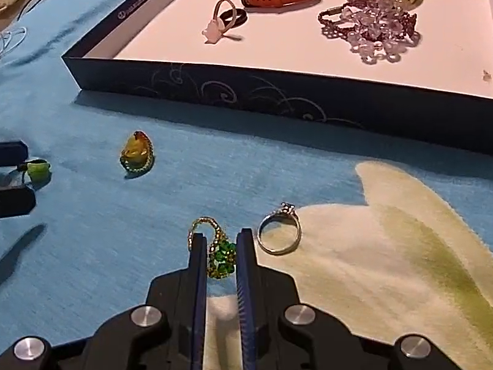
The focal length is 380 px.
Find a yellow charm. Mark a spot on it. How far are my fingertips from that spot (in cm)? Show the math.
Where the fingertips would meet: at (221, 256), depth ≈ 12.9 cm
Yellow charm: at (136, 155), depth ≈ 20.2 cm
Ahead = object depth − fingertip depth = 20.2 − 12.9 = 7.3 cm
Right of the fingertips ≈ -4.6 cm
Down from the fingertips ≈ -3.5 cm
Total distance = √(ahead² + right² + down²) = √(7.3² + (-4.6)² + (-3.5)²) = 9.3 cm
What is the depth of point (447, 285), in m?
0.112
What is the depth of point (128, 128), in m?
0.233
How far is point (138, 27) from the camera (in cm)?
32.6
